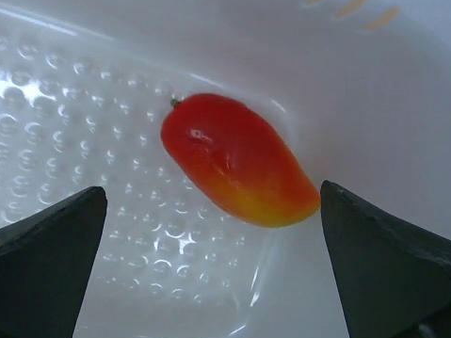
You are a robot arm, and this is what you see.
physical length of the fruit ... 10.6 cm
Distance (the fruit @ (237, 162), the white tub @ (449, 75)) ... 11.9 cm
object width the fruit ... 5.8 cm
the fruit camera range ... 22.0 cm
